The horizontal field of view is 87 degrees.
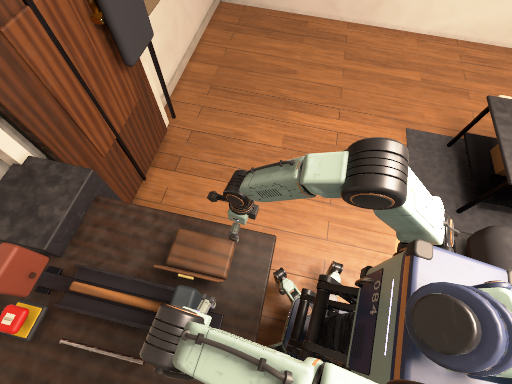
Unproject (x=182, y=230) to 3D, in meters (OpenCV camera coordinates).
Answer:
(-0.268, 0.141, 0.978)

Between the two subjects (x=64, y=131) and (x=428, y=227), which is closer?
(x=428, y=227)

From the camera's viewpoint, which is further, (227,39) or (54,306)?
(227,39)

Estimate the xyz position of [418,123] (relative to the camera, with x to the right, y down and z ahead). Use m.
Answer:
(1.439, -0.607, 2.373)

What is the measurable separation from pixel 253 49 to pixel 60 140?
2.182 m

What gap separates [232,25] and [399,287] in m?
3.208

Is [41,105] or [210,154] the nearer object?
[41,105]

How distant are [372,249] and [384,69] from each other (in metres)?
1.910

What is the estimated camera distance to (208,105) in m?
2.389

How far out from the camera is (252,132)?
226.2cm

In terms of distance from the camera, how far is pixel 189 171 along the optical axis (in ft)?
6.768

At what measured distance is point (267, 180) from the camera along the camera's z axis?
1.730 feet

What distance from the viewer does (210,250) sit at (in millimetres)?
946

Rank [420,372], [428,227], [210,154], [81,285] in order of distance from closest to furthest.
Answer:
[420,372] < [428,227] < [81,285] < [210,154]

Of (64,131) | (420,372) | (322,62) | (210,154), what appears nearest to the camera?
(420,372)

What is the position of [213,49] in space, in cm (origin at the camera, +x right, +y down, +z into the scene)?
(-43.6, -146.3, 275.2)

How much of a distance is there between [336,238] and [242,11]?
2791 millimetres

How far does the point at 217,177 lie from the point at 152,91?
0.751 meters

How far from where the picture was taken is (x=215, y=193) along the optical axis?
72.9 centimetres

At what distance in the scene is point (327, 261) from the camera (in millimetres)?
1775

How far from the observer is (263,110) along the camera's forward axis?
2.383 m

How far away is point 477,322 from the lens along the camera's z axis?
23.5cm

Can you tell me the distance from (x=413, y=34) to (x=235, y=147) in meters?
2.509
